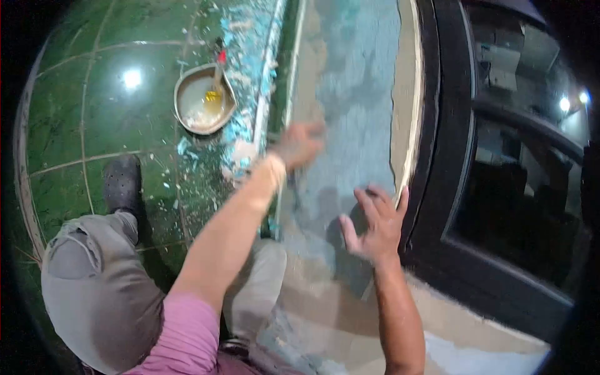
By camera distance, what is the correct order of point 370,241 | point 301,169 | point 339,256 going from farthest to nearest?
point 339,256, point 301,169, point 370,241

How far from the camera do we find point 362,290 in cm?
40.2

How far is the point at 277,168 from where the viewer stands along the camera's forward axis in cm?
31.4

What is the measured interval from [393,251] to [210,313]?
12.09 inches

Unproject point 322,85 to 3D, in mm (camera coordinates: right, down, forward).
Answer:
(52, -250, 412)

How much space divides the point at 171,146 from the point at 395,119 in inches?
21.39

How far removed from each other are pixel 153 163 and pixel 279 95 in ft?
1.39

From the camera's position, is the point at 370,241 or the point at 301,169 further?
the point at 301,169

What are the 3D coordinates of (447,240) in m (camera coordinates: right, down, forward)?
(0.265, 0.091, 0.266)

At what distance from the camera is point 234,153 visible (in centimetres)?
57.4

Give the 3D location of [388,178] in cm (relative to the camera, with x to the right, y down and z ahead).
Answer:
(16.0, -2.1, 32.8)

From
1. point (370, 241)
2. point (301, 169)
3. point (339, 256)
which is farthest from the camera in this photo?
point (339, 256)

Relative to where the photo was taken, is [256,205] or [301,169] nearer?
[256,205]

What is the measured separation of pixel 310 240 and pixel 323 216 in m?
0.10

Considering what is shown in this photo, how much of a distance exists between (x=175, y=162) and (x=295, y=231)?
413 mm

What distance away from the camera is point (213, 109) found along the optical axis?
0.46 m

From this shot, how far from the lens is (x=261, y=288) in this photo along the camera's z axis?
48.5 cm

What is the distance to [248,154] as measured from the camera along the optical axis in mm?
599

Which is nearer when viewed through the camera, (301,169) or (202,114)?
(301,169)

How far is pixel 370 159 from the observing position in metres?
0.35

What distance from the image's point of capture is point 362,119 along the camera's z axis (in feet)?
1.15

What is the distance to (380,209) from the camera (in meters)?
0.30

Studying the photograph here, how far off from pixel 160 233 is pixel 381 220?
1.996 feet
